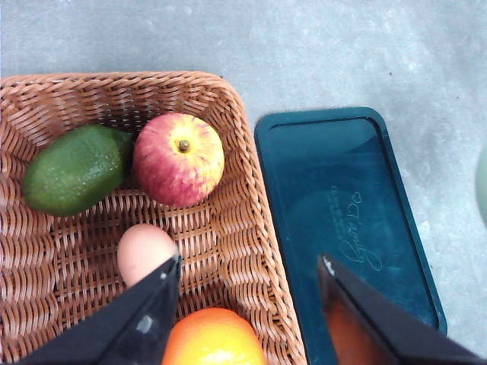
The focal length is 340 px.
Would nudging the camera leftward bring the basket located at (59, 277) closer to the middle of the view?

yes

If someone named the wrong side of the green fruit located at (85, 163) for the red-yellow apple from the camera's view, which side would a correction say: left or right?

right

In pixel coordinates with the origin at the top-left and y increasing downward, which has the larger y value: the orange located at (211, 336) or the red-yellow apple?

the orange

To wedge a folded napkin into the gap between the red-yellow apple and the green fruit located at (85, 163), which side of the red-yellow apple should it go against, from the camera's view: right or left?

left

Which side border of the image, left or right, has more space between it and the egg located at (146, 246)?

right

